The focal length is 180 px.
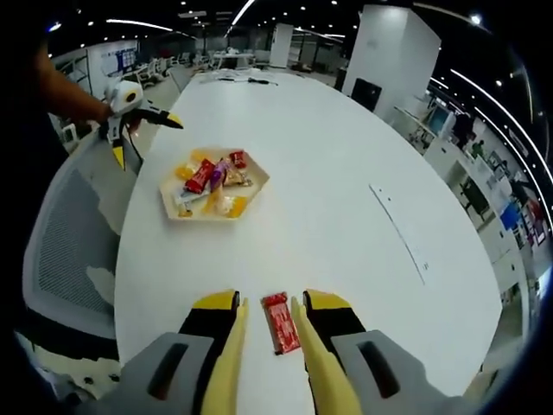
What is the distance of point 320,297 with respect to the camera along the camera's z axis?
9.2 cm

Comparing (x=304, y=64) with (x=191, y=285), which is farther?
(x=304, y=64)

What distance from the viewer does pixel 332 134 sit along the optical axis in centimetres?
59.6

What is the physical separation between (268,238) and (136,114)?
0.409 metres

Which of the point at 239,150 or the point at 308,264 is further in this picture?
the point at 239,150

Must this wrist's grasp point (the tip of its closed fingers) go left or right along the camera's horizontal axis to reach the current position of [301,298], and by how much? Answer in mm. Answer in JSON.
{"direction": "right", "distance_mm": 29}

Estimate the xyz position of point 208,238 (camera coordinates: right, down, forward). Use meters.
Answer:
(-0.106, 0.044, 0.285)

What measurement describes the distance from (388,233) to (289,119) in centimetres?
51.8

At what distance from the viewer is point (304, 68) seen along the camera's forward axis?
4741mm

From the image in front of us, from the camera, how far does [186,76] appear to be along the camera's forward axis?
942 mm

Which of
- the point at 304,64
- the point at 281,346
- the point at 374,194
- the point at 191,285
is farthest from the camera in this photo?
the point at 304,64

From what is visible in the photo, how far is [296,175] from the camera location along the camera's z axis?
0.413m

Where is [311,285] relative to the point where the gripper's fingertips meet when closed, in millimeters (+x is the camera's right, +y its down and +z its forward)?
(47, 58, 130)

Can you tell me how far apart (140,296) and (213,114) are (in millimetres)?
624

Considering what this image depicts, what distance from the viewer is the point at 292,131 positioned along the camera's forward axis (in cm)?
55.4

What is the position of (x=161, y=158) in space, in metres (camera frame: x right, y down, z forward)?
(-0.293, -0.137, 0.398)

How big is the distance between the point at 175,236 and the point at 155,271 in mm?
72

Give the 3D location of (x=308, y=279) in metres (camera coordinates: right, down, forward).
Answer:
(0.055, 0.105, 0.264)

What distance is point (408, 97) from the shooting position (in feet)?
5.371

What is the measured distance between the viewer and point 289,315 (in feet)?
0.703

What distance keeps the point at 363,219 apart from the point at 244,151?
11.84 inches

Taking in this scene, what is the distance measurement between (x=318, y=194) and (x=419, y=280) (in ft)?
0.987

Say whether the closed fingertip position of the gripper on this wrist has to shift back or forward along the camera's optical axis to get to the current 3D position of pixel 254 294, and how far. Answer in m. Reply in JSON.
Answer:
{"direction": "forward", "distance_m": 0.112}

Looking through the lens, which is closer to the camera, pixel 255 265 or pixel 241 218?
pixel 255 265

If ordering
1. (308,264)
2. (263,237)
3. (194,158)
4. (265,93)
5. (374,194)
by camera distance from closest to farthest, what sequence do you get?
1. (308,264)
2. (263,237)
3. (194,158)
4. (374,194)
5. (265,93)

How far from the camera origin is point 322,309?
8.1 centimetres

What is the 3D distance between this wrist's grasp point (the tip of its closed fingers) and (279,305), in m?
0.118
